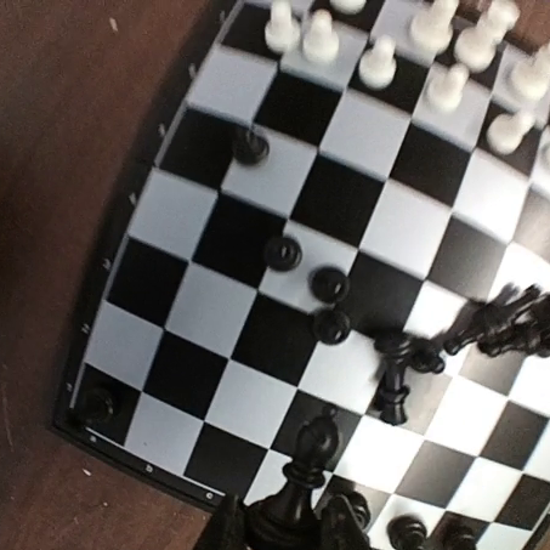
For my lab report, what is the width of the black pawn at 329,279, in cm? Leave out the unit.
1.5
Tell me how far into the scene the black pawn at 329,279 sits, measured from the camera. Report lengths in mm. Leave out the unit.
166
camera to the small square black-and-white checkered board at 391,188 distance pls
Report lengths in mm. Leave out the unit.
164
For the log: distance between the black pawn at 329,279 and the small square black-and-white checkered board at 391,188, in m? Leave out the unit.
0.047
